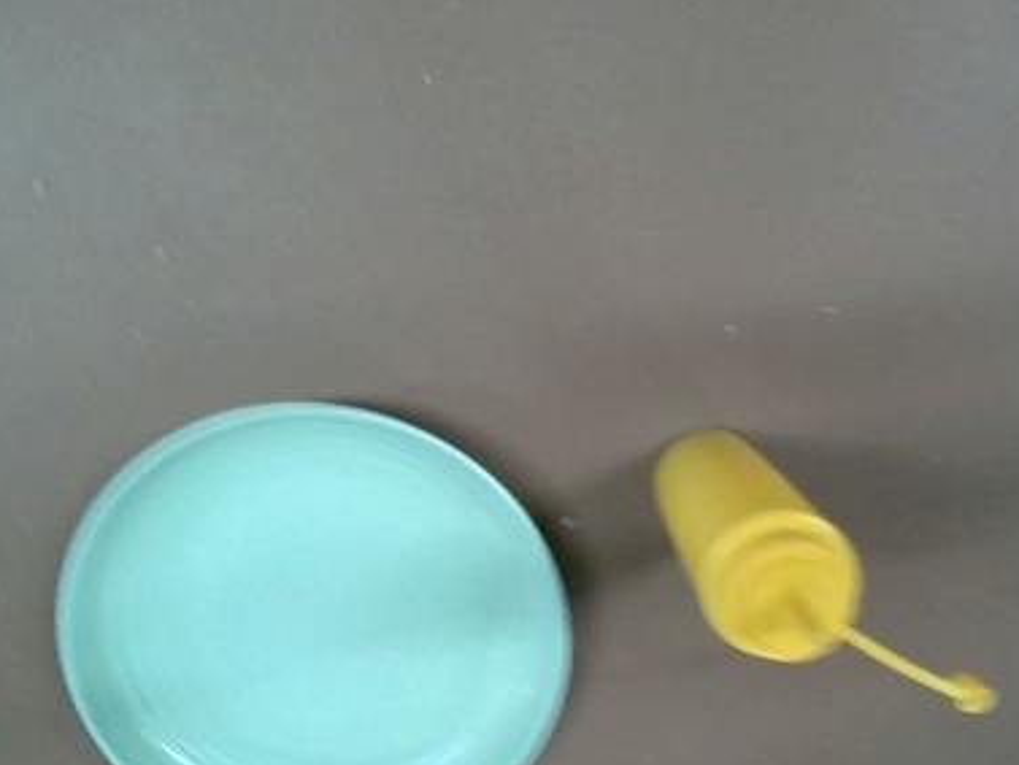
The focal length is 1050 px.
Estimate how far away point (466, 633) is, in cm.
44.8
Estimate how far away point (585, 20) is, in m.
0.392
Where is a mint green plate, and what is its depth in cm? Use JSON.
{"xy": [314, 631], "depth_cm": 44.1}
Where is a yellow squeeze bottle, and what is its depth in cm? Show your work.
Pixel: (755, 547)
Opposite edges: (752, 653), (856, 550)
Size in pixels = sqrt((856 - 752)**2 + (653 - 550)**2) = 146 px
Real size ~ 4.4 cm
Depth = focal length * real size / size in pixels = 1050 * 4.4 / 146 = 31.6 cm
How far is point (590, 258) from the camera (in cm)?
41.8
